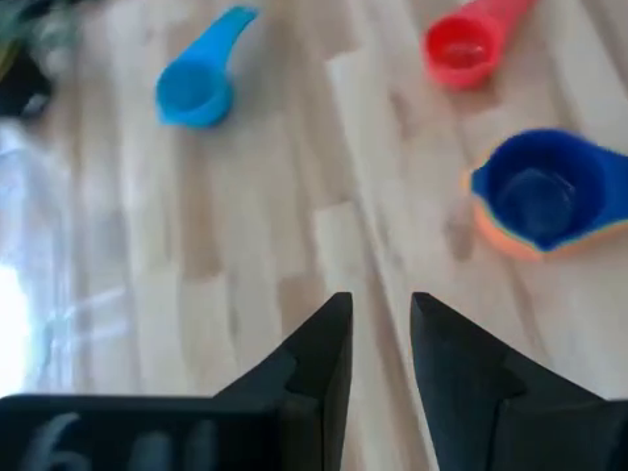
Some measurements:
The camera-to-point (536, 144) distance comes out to 273 millimeters.
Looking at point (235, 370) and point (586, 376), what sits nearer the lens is point (586, 376).
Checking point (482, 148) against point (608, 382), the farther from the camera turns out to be point (482, 148).
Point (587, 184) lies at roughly 259 millimeters from the camera.
